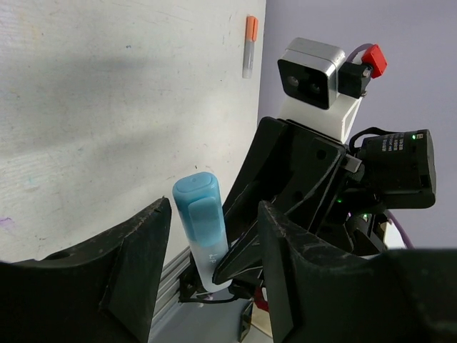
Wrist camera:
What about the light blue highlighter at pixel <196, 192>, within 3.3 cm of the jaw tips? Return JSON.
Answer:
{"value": true}
